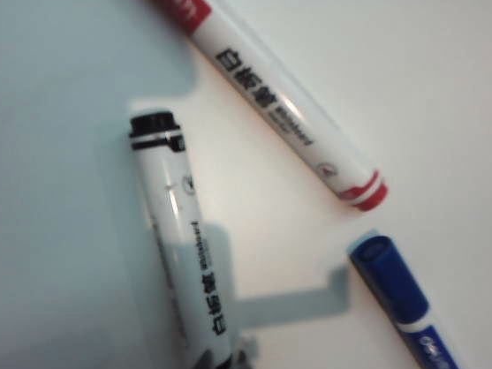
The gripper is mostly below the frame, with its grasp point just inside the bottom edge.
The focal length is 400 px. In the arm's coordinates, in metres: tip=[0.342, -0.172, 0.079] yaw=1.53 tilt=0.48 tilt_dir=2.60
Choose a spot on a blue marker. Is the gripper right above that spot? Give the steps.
Blue marker: pixel (376, 259)
Where the gripper would land: (209, 317)
Gap right in the picture: about 0.057 m
Gap up in the picture: about 0.016 m
Picture right, in the arm's axes = (cos(yaw), sin(yaw)) = (cos(1.53), sin(1.53)) = (0.041, 0.999)
Picture up, in the arm's axes = (-sin(yaw), cos(yaw)) = (-0.999, 0.041)
Move = gap right * picture right + gap up * picture up = 0.057 * (0.041, 0.999) + 0.016 * (-0.999, 0.041) = (-0.014, 0.058) m
Target = tip + move = (0.342, -0.172) + (-0.014, 0.058) = (0.328, -0.114) m
Length of the move = sqrt((-0.014)^2 + 0.058^2) = 0.060 m
Lined up (within 0.02 m)? 0.060 >= 0.02, so no
